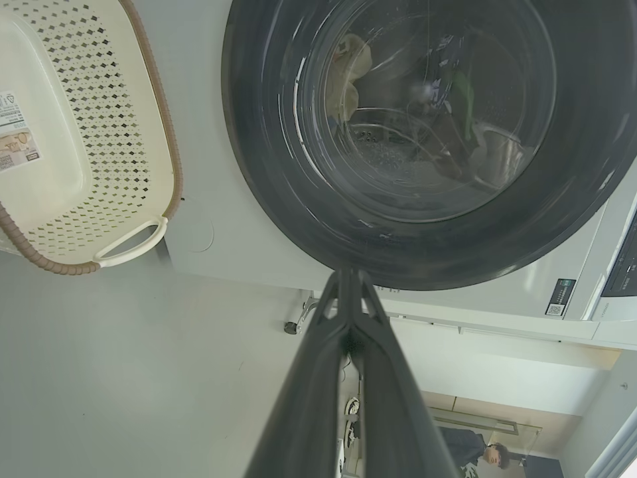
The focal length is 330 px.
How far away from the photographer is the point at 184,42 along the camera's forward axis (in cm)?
41.6

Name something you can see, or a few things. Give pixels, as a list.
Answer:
- person [483,455]

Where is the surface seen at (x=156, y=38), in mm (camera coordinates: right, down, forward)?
(-208, -258, 420)

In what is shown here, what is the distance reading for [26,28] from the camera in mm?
368

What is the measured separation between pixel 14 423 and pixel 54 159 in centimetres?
35.4

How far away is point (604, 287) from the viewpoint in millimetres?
399

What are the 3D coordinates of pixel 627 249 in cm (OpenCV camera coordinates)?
(38.7, 1.4, 36.8)

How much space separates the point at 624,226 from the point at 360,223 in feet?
1.074

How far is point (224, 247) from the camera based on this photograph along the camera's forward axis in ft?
1.814

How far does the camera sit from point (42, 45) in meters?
0.378

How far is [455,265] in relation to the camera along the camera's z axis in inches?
17.27

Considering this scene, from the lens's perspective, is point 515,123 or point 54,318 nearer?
point 515,123

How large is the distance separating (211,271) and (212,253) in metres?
0.036

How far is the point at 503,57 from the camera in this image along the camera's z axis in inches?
13.83

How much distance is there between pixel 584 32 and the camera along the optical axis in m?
0.272

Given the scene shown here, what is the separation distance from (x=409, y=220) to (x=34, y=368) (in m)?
0.565

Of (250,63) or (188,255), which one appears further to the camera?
(188,255)
